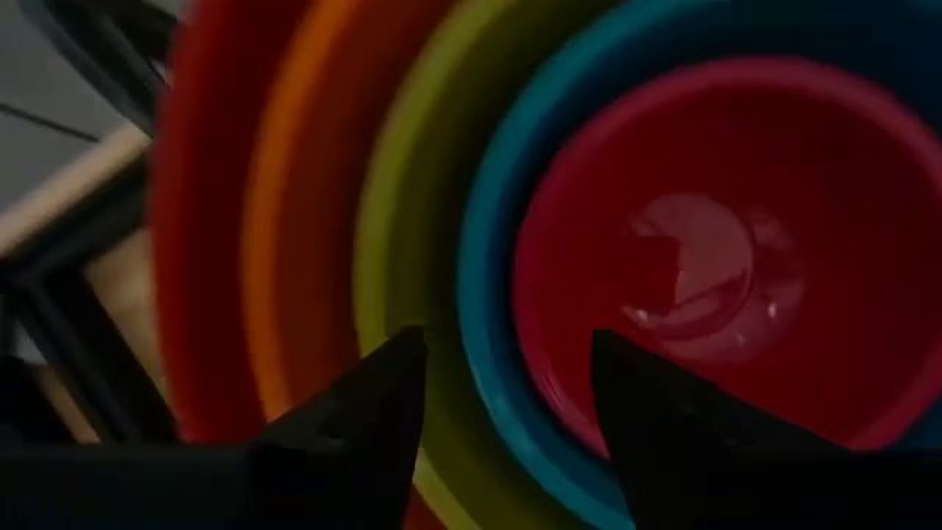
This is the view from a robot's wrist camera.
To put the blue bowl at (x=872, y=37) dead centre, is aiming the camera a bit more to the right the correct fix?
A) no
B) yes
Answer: B) yes
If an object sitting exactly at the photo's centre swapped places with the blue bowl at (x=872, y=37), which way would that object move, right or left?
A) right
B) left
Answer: A) right
